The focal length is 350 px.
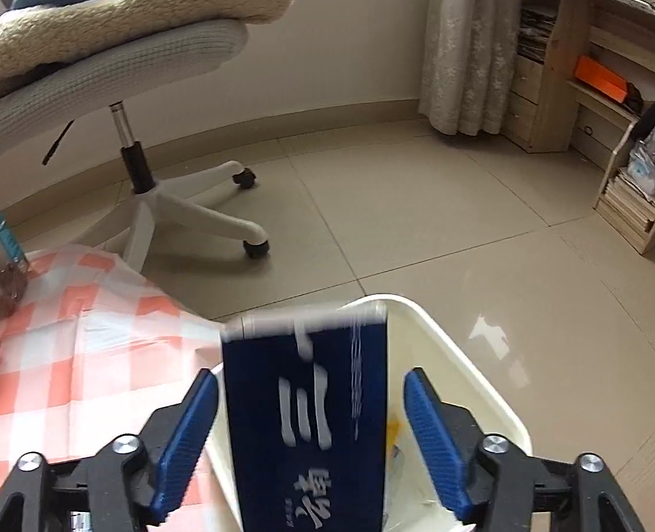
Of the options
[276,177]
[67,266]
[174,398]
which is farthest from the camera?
[276,177]

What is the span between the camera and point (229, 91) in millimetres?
1070

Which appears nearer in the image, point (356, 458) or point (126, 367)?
point (356, 458)

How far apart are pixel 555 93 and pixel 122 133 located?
1386mm

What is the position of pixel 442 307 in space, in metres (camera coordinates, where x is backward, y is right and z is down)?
(-0.662, 0.225, 0.078)

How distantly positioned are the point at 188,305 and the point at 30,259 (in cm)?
34.3

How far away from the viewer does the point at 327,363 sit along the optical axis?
0.100 metres

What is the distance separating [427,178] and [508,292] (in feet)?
1.494

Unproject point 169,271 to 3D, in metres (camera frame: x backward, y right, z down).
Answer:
(-0.755, -0.362, 0.008)

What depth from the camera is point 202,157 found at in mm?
1179

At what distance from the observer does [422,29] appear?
3.561ft

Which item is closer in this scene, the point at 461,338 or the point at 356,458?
the point at 356,458

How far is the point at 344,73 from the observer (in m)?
1.151

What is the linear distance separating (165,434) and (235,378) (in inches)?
1.10

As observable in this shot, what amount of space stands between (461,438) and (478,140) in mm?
1365

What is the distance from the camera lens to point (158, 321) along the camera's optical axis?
0.337m

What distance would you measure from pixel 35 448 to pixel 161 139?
1123mm

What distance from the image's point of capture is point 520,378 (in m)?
0.539

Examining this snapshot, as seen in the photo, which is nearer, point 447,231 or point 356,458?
point 356,458

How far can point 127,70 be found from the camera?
347mm

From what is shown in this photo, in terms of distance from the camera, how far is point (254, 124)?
1178 mm

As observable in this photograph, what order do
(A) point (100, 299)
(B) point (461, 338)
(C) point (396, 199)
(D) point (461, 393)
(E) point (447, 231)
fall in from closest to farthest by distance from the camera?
1. (D) point (461, 393)
2. (A) point (100, 299)
3. (B) point (461, 338)
4. (E) point (447, 231)
5. (C) point (396, 199)

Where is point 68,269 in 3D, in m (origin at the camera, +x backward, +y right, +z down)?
(-0.395, -0.360, -0.001)
